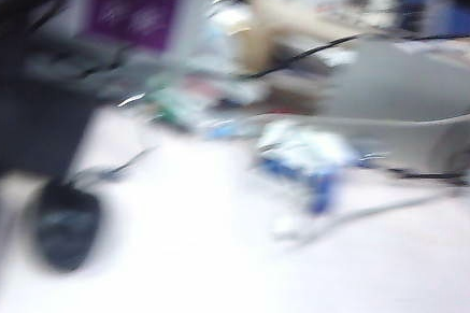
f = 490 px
Prompt: How wide is the black mouse at x=68, y=212 from the gripper's point of view?
Response: 0.047 metres

